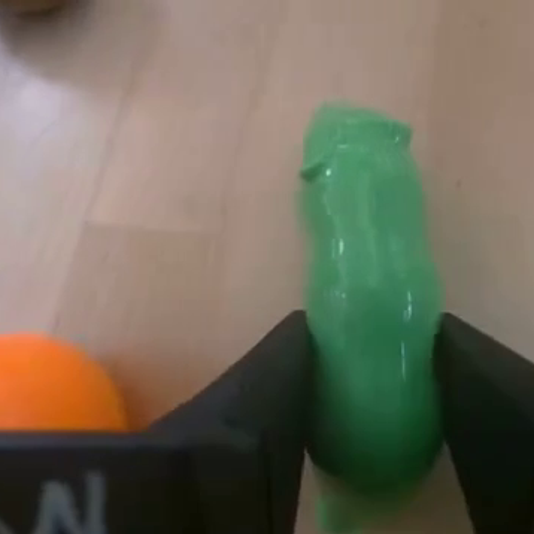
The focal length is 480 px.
Q: If you measured the green pod with a tape, what would you get along its longest side? Roughly is fine. Answer in a sentence.
A: Judging from the image, the green pod is about 8cm long.
Q: How much is the width of the green pod? Roughly is fine. Answer in a sentence.
A: The span of the green pod from edge to edge is 3cm.
Q: Give the depth of the green pod relative to the camera. Roughly is fine. Answer in a sentence.
A: Relative to the camera, the green pod sits at a depth of 10cm.
